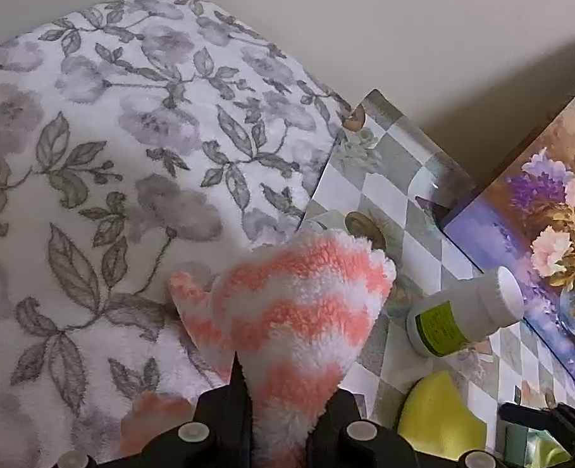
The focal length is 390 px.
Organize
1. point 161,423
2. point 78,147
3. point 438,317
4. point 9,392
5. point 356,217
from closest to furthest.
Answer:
1. point 161,423
2. point 9,392
3. point 78,147
4. point 438,317
5. point 356,217

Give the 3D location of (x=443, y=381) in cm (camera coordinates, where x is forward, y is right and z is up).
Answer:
(28.9, 13.1, -12.1)

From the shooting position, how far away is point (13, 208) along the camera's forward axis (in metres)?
0.20

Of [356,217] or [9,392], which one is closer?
[9,392]

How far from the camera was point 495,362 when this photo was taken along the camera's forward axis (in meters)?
0.41

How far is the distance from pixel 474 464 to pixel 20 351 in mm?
207

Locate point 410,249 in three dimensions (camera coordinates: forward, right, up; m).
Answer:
(0.414, 0.137, -0.016)

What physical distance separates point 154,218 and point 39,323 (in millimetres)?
107

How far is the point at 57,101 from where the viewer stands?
0.25 meters

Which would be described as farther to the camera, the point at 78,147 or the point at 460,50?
the point at 460,50

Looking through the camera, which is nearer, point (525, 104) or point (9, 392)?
point (9, 392)

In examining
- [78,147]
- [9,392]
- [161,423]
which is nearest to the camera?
[161,423]

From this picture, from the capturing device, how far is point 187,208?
273 millimetres

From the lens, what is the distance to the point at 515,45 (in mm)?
402

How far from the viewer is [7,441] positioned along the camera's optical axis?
0.14m

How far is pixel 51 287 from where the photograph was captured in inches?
7.48

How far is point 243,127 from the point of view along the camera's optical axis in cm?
35.5

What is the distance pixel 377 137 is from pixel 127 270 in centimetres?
36.1

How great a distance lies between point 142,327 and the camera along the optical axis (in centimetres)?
21.1

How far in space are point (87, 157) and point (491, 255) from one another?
48.9 cm

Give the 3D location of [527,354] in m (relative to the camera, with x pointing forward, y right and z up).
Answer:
(0.477, 0.360, -0.172)

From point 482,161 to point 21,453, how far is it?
62.0 centimetres

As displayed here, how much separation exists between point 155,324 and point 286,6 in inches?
17.37
